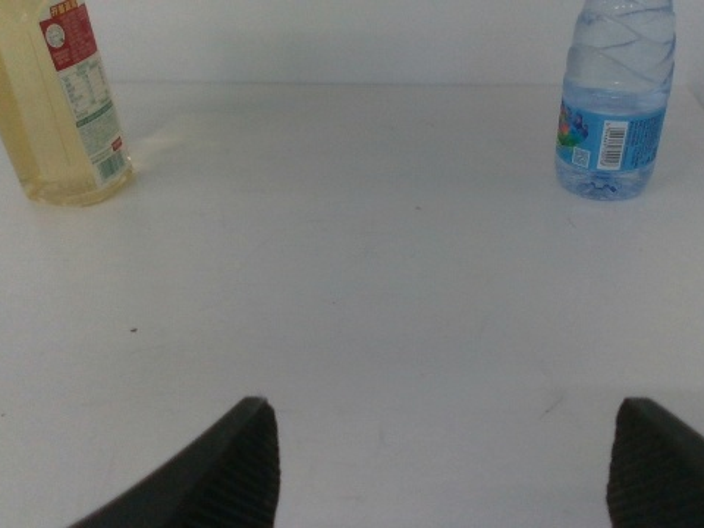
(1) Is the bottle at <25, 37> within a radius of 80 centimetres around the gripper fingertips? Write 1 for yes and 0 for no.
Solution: 1
